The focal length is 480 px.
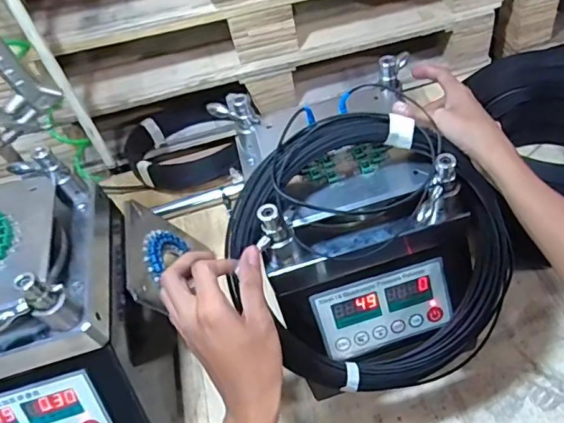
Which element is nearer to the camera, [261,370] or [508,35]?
[261,370]

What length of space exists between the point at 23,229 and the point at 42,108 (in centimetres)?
16.4

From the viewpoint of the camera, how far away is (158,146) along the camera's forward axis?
108.3 cm

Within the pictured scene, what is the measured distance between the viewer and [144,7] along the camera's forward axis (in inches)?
36.61

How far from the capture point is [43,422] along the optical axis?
0.546 metres

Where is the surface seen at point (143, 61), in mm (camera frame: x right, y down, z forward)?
(-271, -307, 1105)

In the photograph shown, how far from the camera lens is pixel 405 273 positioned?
1.680 ft

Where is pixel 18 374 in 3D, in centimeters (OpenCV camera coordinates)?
(-24.7, 16.1, 51.0)

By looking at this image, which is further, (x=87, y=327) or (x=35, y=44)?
(x=35, y=44)

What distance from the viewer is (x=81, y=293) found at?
0.526 metres

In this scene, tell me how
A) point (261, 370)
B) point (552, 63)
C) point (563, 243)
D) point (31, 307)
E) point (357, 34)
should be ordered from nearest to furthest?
point (563, 243)
point (261, 370)
point (31, 307)
point (552, 63)
point (357, 34)

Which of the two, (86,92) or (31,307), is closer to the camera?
(31,307)

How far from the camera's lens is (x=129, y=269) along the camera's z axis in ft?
2.122

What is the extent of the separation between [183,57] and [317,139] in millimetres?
701

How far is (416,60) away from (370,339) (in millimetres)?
784

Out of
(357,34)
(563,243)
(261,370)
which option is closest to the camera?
(563,243)

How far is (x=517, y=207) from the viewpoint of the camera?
1.359 ft

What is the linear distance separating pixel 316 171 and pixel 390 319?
7.39 inches

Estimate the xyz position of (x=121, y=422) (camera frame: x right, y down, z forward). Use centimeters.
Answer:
(-16.9, 23.2, 54.8)

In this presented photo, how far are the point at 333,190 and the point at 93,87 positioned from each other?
0.702 m

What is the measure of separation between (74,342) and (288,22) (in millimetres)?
705

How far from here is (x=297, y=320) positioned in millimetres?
524

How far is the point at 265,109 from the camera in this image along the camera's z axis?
1066 mm
